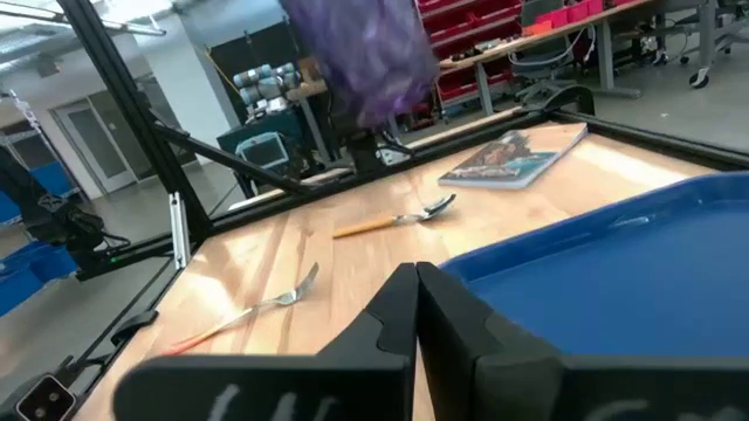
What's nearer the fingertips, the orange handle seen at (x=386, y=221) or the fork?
The fork.
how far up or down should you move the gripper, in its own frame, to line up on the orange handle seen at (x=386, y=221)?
Down: 14.7 cm.
